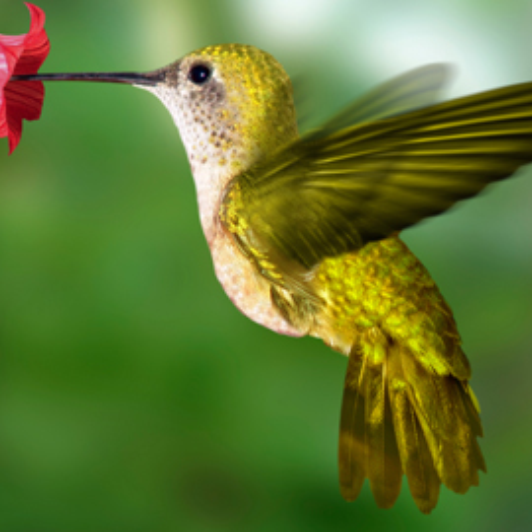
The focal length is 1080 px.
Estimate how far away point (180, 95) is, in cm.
14.9
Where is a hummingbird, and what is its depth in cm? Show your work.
Position in the image: (349, 233)
Endpoints: (261, 50), (467, 487)
Size in the image = √((467 − 261)² + (487 − 50)²) = 483 px
Real size ≈ 6.8 cm
Distance = focal length × real size / size in the image = 1080 × 6.8 / 483 = 15.2 cm
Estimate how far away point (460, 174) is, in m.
0.136
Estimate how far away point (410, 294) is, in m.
0.166
